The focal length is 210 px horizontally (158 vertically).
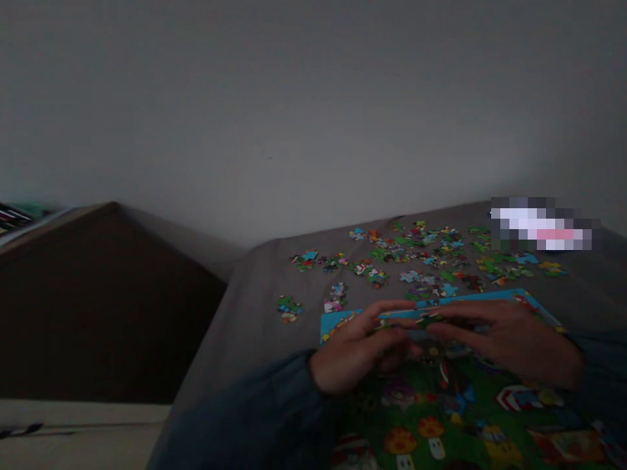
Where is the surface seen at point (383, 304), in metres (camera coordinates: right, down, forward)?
(0.081, 0.106, 0.229)

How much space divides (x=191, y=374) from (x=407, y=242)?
0.436 m

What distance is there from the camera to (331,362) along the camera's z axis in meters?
0.181

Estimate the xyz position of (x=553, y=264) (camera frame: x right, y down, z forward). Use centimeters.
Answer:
(36.5, 6.1, 26.3)

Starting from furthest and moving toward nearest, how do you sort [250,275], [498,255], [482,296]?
[250,275]
[498,255]
[482,296]

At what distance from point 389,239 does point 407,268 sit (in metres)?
0.103

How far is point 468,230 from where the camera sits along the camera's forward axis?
1.233ft

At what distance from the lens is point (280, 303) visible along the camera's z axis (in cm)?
37.4

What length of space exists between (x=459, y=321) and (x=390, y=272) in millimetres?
150

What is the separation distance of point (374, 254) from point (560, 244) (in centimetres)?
32.8

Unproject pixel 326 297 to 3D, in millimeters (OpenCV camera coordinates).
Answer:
(23, 141, 353)

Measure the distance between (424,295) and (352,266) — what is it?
0.139 metres

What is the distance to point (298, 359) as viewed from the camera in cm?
20.3

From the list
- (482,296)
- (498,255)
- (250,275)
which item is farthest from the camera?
(250,275)

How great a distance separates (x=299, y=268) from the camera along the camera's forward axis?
43.3 cm

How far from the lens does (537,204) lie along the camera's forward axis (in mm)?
435

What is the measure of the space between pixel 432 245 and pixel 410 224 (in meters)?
0.095

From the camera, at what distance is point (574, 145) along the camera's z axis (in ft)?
1.336

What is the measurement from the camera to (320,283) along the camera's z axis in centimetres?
38.2

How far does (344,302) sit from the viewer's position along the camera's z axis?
33.8cm

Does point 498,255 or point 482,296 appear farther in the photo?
point 498,255

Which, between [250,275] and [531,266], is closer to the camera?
[531,266]

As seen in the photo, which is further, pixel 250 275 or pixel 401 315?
pixel 250 275
